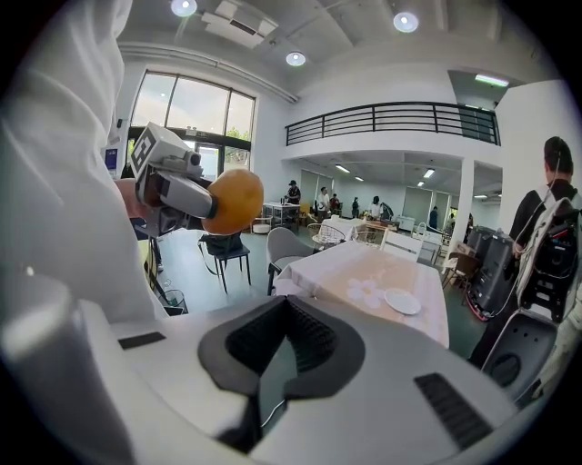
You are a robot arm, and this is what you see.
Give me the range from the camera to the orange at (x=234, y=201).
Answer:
The distance from the camera to the orange at (x=234, y=201) is 0.134 metres.
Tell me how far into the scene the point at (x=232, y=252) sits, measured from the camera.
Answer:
The distance between the lens and the point at (x=232, y=252) is 1.469 metres.
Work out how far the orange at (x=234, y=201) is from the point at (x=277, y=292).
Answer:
The straight-line distance between the orange at (x=234, y=201) and the point at (x=277, y=292) is 0.638 metres.
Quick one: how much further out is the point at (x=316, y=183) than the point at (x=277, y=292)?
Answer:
From the camera, the point at (x=316, y=183) is more distant than the point at (x=277, y=292) by 5.717 metres.
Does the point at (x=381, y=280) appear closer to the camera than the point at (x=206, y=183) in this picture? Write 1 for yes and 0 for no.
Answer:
0
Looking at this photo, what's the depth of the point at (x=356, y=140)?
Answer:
The point at (x=356, y=140) sits 3.050 metres from the camera.
